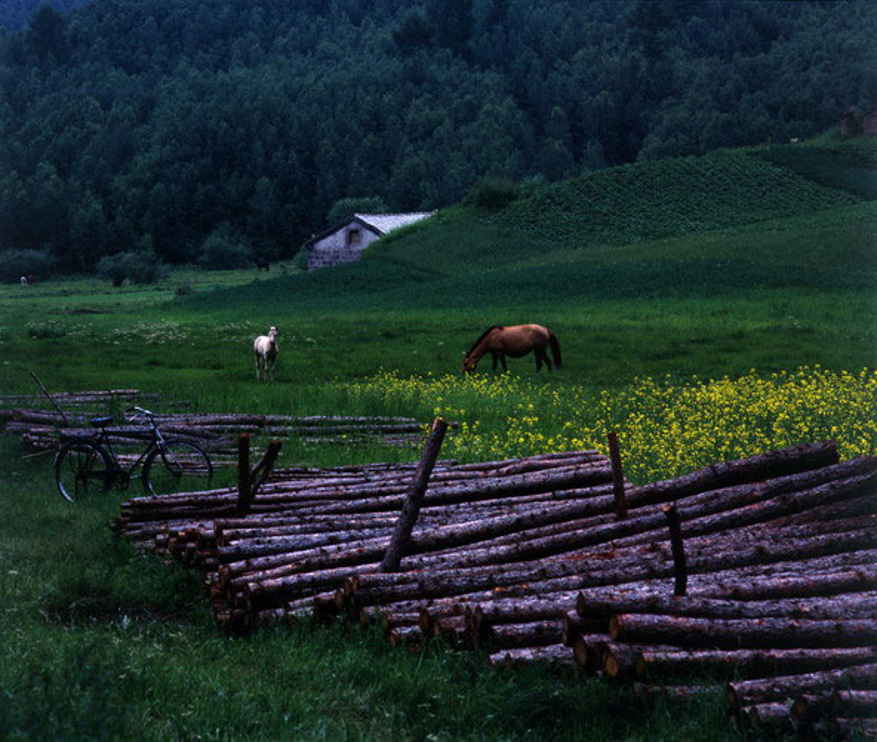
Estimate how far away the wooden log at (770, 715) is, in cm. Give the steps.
Endpoints: (740, 711), (792, 706)
Physical size ≈ 29.5 cm
Size in the image = √((792 - 740)² + (711 - 706)²) = 52 px
Focal length ≈ 2150 px
Distance = focal length × physical size / size in the image = 2150 × 29.5 / 52 = 1219.7 cm
